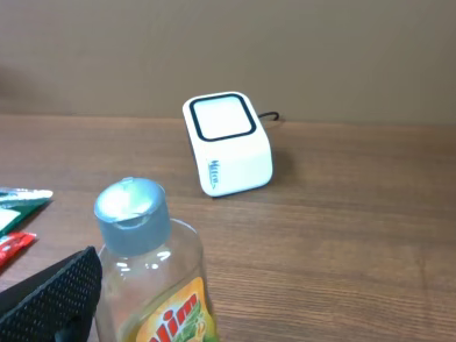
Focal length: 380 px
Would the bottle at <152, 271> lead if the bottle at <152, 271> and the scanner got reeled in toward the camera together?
yes
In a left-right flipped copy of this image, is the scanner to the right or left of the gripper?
right
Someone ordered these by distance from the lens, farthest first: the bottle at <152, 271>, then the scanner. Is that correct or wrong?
wrong
